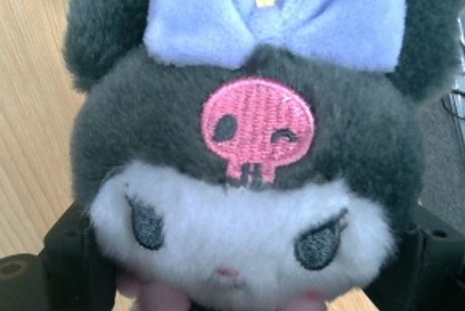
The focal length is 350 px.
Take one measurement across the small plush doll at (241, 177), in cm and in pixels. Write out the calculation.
Real span ≈ 6.6 cm
Edge pixels: (74, 177), (419, 177)
Span in the image = 419 − 74 = 345 px
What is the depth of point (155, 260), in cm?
7.0
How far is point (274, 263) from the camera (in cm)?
6.6
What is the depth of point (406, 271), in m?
0.074
